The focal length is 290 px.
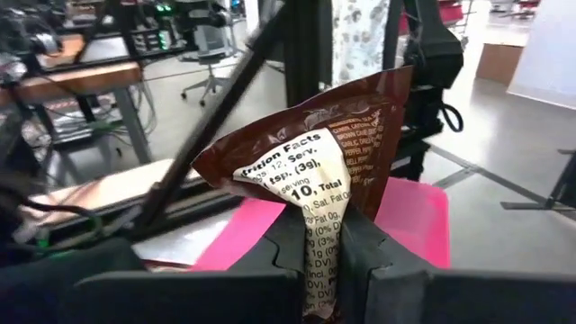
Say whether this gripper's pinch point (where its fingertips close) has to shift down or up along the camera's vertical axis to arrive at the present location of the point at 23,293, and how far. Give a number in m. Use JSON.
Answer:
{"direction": "down", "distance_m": 0.087}

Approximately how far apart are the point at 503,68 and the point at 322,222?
387.2 centimetres

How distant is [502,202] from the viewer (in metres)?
1.495

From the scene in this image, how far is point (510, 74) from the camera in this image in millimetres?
3003

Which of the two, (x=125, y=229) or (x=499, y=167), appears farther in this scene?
(x=499, y=167)

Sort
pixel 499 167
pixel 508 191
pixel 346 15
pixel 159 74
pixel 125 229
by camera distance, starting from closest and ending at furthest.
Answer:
pixel 125 229, pixel 508 191, pixel 499 167, pixel 346 15, pixel 159 74

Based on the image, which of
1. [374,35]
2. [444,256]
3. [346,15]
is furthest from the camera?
[346,15]

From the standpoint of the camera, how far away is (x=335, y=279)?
0.081 metres

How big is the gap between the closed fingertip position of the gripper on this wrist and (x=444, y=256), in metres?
0.186

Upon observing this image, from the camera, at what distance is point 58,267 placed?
251 mm

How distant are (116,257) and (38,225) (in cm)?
15.1

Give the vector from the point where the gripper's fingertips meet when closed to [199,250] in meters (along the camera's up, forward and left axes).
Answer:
(-0.077, 0.217, 0.112)

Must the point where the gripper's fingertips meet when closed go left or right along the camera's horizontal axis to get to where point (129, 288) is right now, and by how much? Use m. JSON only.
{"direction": "left", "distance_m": 0.029}

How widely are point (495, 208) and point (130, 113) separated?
189.7 cm

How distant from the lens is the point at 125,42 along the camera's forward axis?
1.304 metres

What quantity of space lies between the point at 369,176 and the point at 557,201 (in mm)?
1861

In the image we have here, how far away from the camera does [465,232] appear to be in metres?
1.340

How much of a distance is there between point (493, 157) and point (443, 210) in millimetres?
1975

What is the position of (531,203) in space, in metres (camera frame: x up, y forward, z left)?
(-0.198, 1.475, -1.235)

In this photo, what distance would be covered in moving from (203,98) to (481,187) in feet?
8.890

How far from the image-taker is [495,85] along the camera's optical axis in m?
3.006

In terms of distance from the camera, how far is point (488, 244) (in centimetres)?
127.6

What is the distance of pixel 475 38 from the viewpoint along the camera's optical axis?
11.388 feet

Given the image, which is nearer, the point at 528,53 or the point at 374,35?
the point at 374,35

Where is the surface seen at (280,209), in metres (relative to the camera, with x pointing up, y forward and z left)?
(-0.054, 0.357, 0.012)

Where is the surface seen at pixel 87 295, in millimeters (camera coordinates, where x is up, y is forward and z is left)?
(-15, 33, 23)
